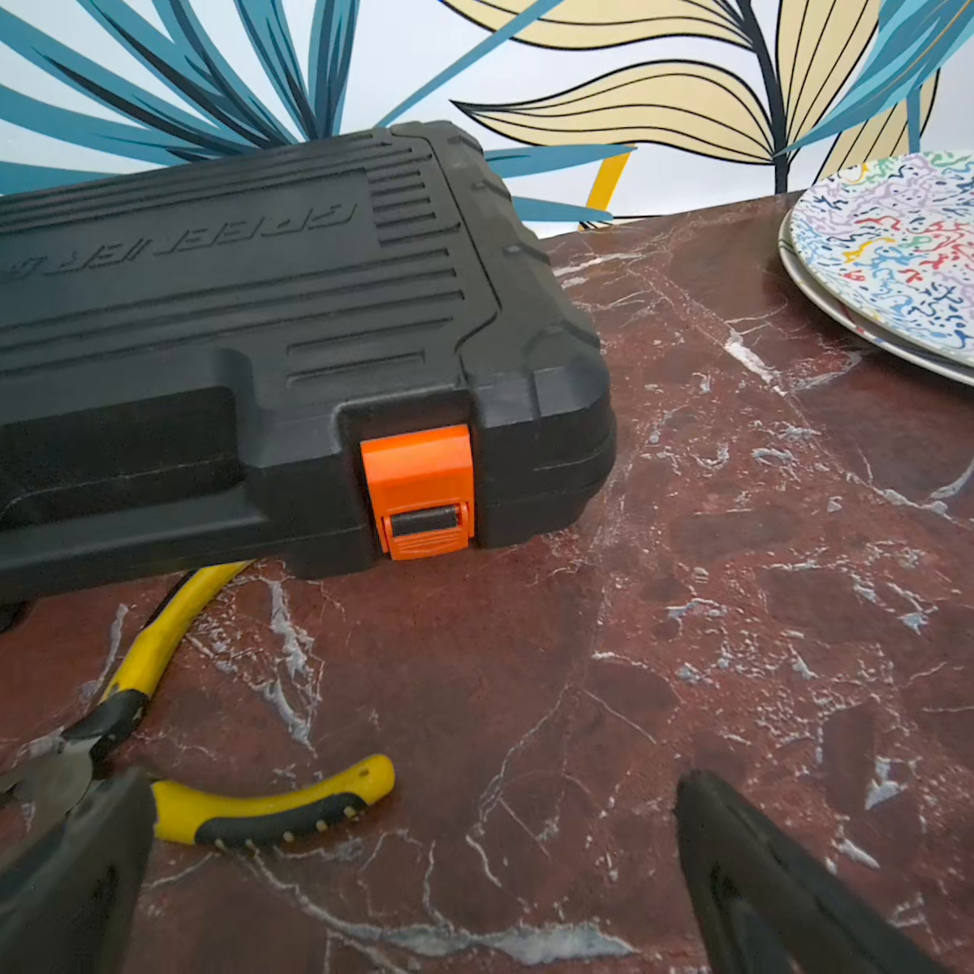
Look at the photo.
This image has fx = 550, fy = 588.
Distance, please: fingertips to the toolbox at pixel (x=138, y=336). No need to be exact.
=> 8 in
